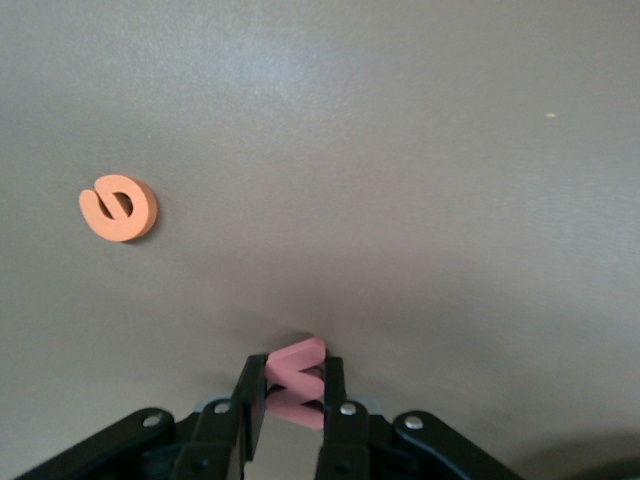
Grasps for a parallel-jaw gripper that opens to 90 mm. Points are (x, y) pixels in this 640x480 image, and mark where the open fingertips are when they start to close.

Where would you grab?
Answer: [[114, 146], [134, 264]]

